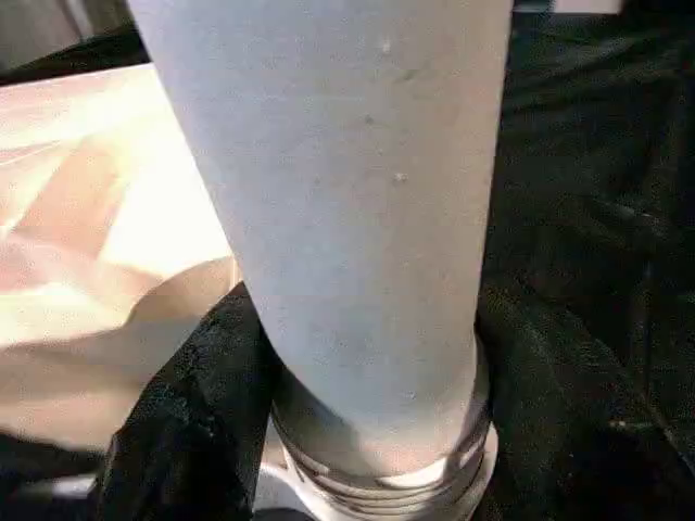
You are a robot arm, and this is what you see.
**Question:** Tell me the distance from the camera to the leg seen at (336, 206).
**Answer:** ~5.2 cm

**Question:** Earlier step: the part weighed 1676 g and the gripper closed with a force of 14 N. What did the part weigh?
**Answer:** The part weighed 1676 g.

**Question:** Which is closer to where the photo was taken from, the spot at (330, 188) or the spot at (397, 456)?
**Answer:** The spot at (330, 188)

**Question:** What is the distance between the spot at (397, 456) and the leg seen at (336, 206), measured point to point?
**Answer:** ~5.4 cm

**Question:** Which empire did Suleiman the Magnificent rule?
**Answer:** The Ottoman Empire

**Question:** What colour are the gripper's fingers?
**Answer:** The gripper's fingers are black.

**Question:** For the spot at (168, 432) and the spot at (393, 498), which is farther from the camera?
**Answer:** The spot at (393, 498)

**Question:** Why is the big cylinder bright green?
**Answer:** It isn't green; the big cylinder is whitish grey.

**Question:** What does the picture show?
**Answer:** A pale cylindrical object with a ringed lower end sits between two dark gripper fingers, with dark material on the right and a brightly lit beige surface on the left.

